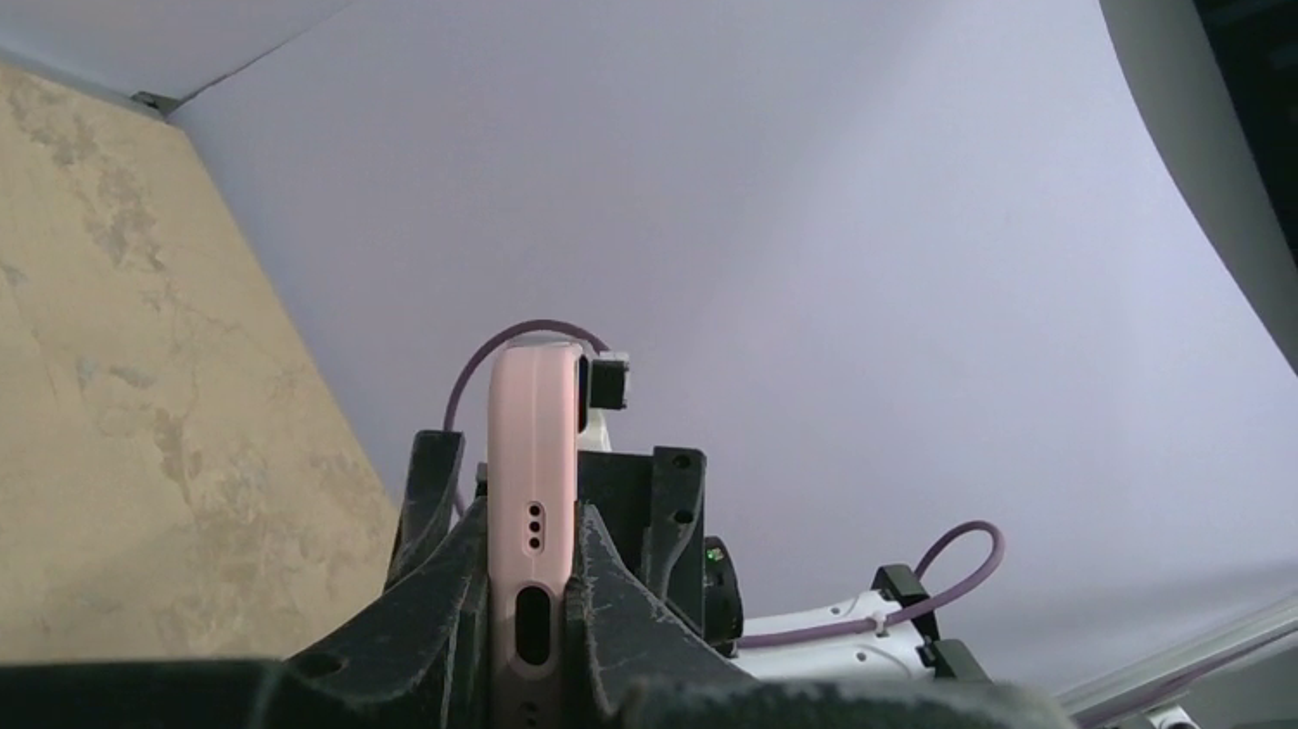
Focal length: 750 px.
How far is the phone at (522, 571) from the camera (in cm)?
10.4
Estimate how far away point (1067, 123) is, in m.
0.760
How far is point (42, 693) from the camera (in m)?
0.032
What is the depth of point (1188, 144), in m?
1.983
